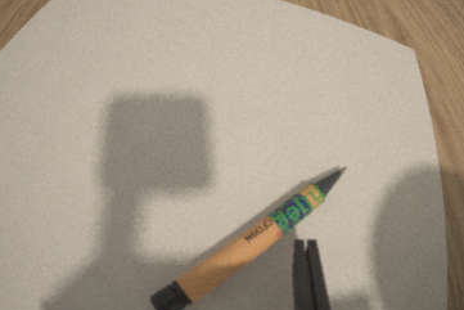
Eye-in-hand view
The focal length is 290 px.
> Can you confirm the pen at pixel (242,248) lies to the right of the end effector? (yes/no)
no
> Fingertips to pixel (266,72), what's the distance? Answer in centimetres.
9.0 centimetres
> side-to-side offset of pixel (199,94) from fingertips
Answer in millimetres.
44 millimetres to the left
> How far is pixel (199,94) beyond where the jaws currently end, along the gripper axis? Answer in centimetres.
4.8 centimetres
